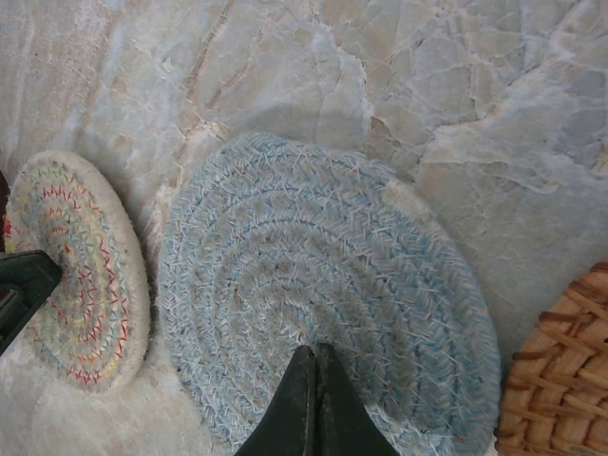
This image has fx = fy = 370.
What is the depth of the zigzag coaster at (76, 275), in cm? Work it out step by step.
True size ≈ 10.1 cm
Edges: (54, 150), (102, 392)
Size in the image = √((102 - 54)² + (392 - 150)²) = 247 px
Distance from the camera = focal length · true size / size in the image = 370 · 10.1 / 247 = 15.1 cm
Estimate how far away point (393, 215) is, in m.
0.082
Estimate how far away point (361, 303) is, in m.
0.089
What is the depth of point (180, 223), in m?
0.120
